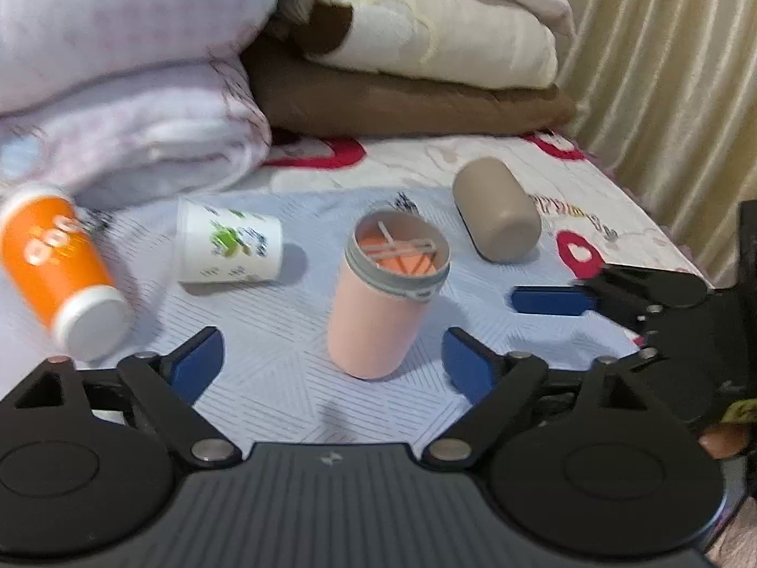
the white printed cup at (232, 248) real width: 5.8 centimeters
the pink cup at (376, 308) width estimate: 5.7 centimeters
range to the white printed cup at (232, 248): 29.5 centimeters
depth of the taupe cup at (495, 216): 37.4 centimeters
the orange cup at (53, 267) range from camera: 23.1 centimeters
